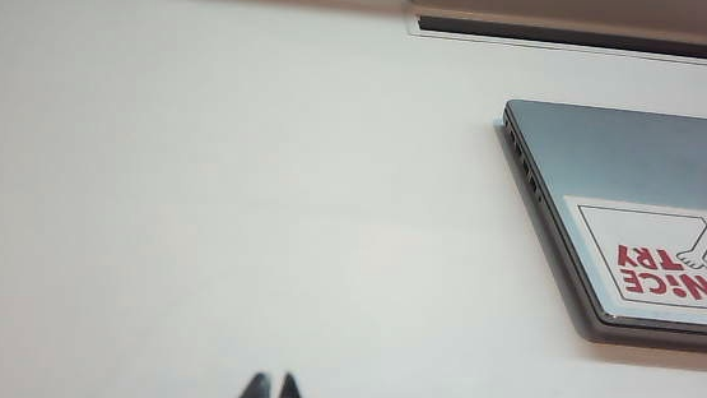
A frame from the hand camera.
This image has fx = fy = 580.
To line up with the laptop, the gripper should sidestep right.
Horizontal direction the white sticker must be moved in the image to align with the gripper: left.
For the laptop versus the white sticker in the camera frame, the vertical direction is up.
